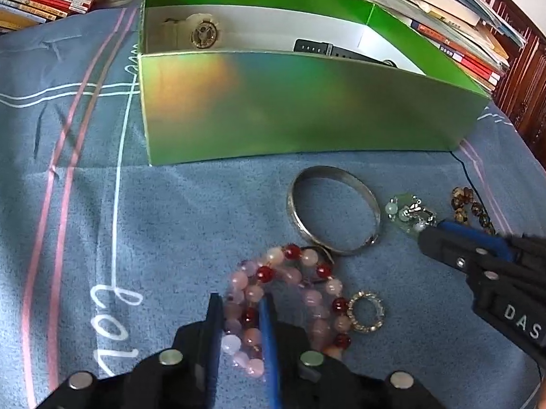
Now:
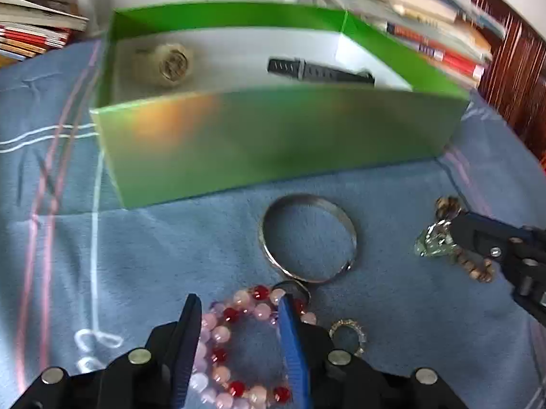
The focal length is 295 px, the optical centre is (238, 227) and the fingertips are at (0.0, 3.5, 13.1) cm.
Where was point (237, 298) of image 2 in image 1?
[269, 255]
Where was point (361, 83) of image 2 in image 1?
[383, 65]
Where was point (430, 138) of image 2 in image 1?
[447, 131]
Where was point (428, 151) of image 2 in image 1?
[445, 144]
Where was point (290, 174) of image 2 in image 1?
[317, 148]
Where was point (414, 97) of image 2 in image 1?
[432, 85]
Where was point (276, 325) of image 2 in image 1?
[303, 291]
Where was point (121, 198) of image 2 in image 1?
[149, 153]
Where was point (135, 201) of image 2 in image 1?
[163, 158]
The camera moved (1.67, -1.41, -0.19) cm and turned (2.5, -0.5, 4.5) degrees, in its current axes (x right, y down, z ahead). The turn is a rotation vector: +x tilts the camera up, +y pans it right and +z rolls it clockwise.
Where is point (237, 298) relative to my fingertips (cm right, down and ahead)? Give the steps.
Match in image 1: (269, 255)
Lens distortion: small
With the camera's turn undone = (269, 255) rotated by (-2.5, 0.5, -4.5) degrees = (274, 265)
Shift in x = 274 - 237 = 37 px
Pixels from centre = 274 - 238 = 36 px
Depth = (focal length × move right - pixels from centre × move ahead) / shift = (295 × 1.67 - 36 × (-0.19)) / 37 = (492.65 - (-6.84)) / 37 = 499.49 / 37 = 13.5 cm
Right of the camera = (x - centre x) × depth / focal length = (237 - 238) × 13.5 / 295 = 0.0 cm
Down from the camera = (y - centre y) × depth / focal length = (298 - 227) × 13.5 / 295 = 3.2 cm
Offset = (right, down, depth) - fingertips = (0.0, 3.2, 13.5) - (0.0, 3.5, 13.1) = (0.0, -0.3, 0.4) cm
Would the fingertips close on that exact spot? yes
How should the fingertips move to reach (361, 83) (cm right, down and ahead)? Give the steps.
Match in image 1: (383, 65)
Lens distortion: too large to triangulate
Depth ≈ 24.8 cm
Right of the camera ≈ 12.1 cm
Down from the camera ≈ -14.2 cm
Offset = (right, down, depth) - fingertips = (12.1, -14.2, 24.8) - (0.0, 3.5, 13.1) = (12.1, -17.7, 11.7) cm
Would the fingertips close on that exact spot? no
